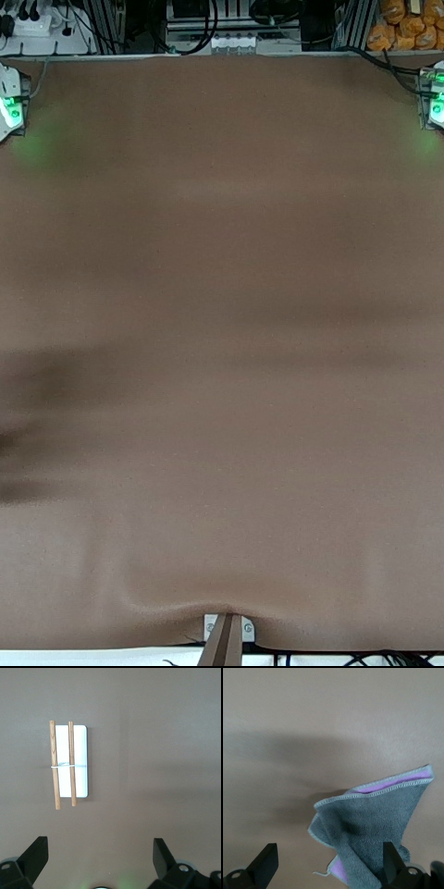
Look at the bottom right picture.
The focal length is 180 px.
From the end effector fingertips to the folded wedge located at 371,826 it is 68 mm.
